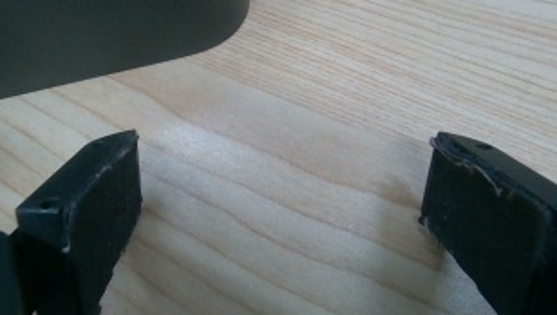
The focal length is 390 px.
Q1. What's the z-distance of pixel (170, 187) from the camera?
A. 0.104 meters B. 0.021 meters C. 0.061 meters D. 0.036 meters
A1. A. 0.104 meters

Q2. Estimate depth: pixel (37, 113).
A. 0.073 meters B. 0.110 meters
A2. B. 0.110 meters

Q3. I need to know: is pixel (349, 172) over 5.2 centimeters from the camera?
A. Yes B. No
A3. A. Yes

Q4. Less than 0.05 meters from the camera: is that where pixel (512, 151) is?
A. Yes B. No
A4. B. No

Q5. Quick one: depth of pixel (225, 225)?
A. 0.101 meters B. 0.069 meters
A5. A. 0.101 meters

